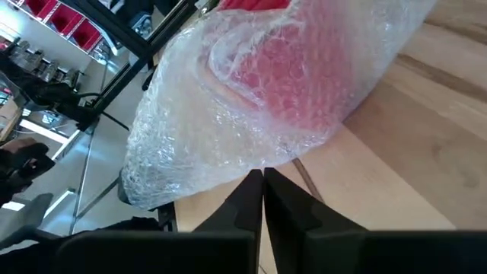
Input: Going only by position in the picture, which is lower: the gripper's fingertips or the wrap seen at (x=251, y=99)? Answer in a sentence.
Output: In the picture, the gripper's fingertips appear lower than the wrap seen at (x=251, y=99).
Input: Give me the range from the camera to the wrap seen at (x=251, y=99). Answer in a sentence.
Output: The distance between the camera and the wrap seen at (x=251, y=99) comes out to 12.8 centimetres.
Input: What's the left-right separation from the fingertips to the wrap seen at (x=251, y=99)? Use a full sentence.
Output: The lateral shift required before the jaws line up with the wrap seen at (x=251, y=99) is 0.7 centimetres left.
